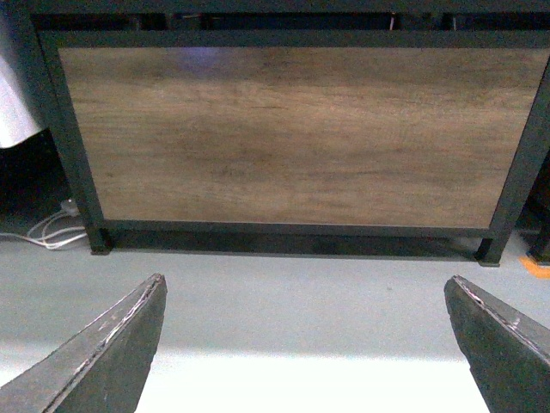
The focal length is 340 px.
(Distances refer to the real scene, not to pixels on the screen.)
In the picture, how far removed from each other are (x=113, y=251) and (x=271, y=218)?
0.473 m

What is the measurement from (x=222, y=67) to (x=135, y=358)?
658 mm

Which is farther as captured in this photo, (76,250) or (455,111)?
(76,250)

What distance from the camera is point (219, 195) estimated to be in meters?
0.805

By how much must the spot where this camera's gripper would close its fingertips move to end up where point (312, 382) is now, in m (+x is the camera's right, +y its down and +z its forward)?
(0.060, 0.290, 0.519)

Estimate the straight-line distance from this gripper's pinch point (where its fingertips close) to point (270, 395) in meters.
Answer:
0.583

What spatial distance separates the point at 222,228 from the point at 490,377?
79.1 centimetres

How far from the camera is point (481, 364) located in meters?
0.085

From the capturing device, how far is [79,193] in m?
0.824

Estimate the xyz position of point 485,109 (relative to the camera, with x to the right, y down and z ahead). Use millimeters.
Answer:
(422, -202, 678)

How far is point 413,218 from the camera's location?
2.671ft

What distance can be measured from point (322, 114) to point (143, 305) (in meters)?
0.662

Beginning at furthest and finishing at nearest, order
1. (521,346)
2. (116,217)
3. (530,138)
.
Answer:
(116,217) → (530,138) → (521,346)

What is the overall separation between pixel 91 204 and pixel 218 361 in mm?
495

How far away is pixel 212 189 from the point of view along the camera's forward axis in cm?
79.7

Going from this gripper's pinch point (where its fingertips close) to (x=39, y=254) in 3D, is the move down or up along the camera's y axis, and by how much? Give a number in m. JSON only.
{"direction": "down", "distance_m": 0.099}

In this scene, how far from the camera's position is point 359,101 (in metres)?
0.680

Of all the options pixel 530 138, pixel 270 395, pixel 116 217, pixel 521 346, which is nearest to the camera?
pixel 521 346

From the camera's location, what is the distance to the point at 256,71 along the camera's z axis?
658 millimetres

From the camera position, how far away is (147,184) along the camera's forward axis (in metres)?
0.799

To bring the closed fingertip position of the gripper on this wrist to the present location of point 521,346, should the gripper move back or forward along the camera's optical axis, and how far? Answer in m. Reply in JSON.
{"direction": "back", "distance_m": 0.028}

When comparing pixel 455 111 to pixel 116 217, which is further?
pixel 116 217

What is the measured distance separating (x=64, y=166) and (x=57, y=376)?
0.864 meters

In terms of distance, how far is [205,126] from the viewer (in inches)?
28.25

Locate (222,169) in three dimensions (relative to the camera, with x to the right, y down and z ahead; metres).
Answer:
(-0.119, -0.093, 0.769)

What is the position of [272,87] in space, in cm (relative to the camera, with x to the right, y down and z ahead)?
(-0.5, -24.2, 67.2)

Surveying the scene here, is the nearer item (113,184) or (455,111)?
(455,111)
